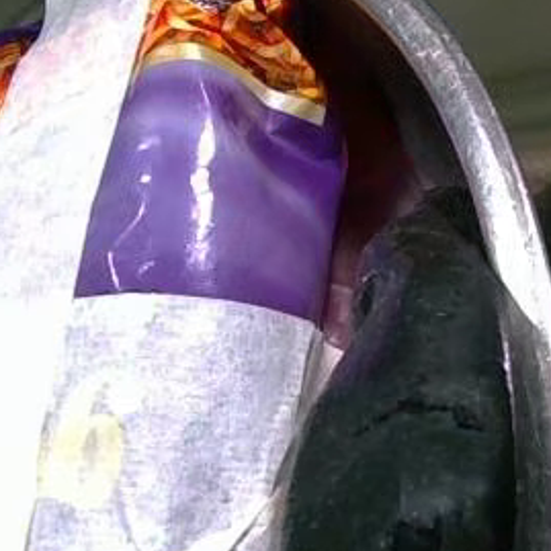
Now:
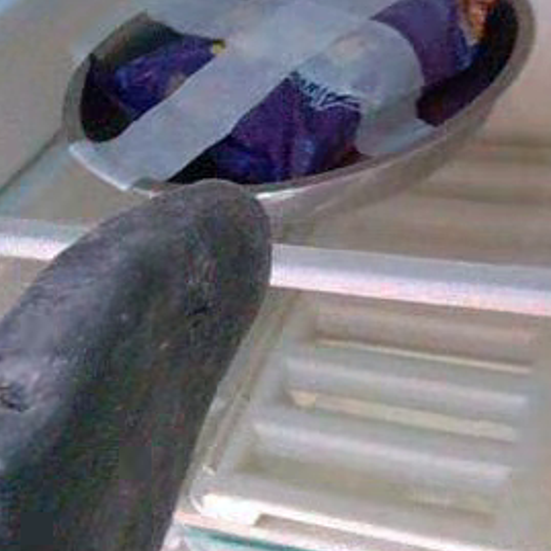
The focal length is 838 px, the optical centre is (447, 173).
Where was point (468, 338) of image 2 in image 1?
hidden
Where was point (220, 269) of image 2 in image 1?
on the gripper
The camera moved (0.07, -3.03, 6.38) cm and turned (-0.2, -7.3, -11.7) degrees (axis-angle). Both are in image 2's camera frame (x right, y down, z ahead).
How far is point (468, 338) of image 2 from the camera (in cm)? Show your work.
Same point in image 1: hidden, so can't triangulate
Depth ≈ 41.2 cm
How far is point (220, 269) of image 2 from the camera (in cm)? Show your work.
Same point in image 1: it moves with the camera, so can't triangulate
Depth ≈ 8.7 cm
